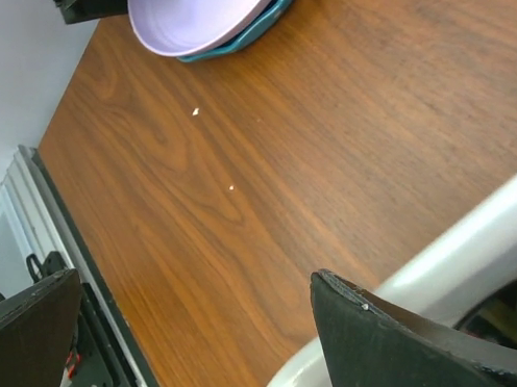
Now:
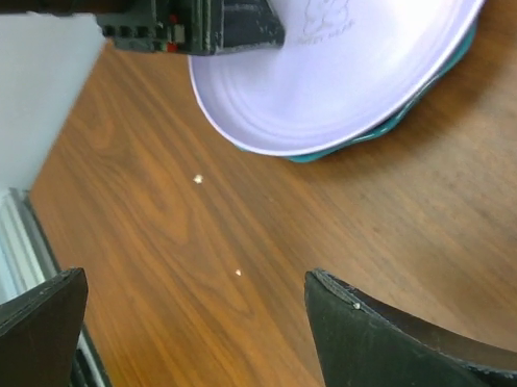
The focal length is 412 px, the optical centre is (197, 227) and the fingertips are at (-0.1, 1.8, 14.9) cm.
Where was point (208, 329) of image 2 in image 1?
[206, 241]
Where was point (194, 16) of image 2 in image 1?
out of view
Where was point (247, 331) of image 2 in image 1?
[239, 237]
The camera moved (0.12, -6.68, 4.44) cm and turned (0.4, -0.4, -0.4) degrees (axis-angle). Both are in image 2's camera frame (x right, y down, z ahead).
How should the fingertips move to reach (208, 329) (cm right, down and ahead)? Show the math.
Same point in image 1: (206, 241)
Lens distortion: small
Without the rotation = (206, 241) rotated by (-0.4, 0.4, 0.4) degrees = (209, 244)
Shift in y = 244 - 329 = -85 px
Pixels from centre = 244 - 227 = 17 px
Depth = (focal length * move down - pixels from centre * move ahead) / shift = (412 * (-6.68) - 17 * 4.44) / (-85) = (-2752.16 - 75.48) / (-85) = -2827.64 / (-85) = 33.3 cm
Right of the camera = (x - centre x) * depth / focal length = (208 - 197) * 33.3 / 412 = 0.9 cm
Down from the camera = (y - centre y) * depth / focal length = (329 - 227) * 33.3 / 412 = 8.2 cm
Offset = (right, down, depth) - fingertips = (0.9, 8.2, 33.3) - (-0.1, 1.8, 14.9) = (1.0, 6.4, 18.4) cm
Between the fingers? no
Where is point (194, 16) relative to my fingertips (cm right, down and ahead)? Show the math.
Same point in image 1: out of view, so can't triangulate
Estimated depth ~ 22.1 cm
Right of the camera ~ -0.1 cm
Down from the camera ~ -11.5 cm
Offset = (right, down, depth) - fingertips = (-0.1, -11.5, 22.1) - (-0.1, 1.8, 14.9) = (0.0, -13.3, 7.2) cm
Between the fingers? no
